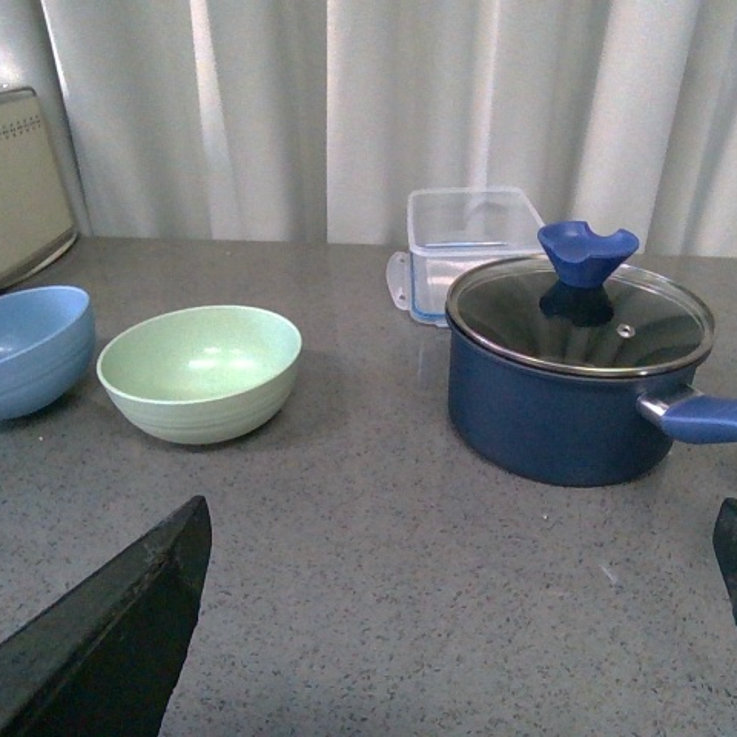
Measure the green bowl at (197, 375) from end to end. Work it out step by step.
Real size: about 12.5 cm
Edges: (99, 374), (295, 374)
Size in the image = 295 - 99 = 196 px
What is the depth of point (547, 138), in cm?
69.8
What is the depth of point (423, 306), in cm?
57.4
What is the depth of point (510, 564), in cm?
33.2
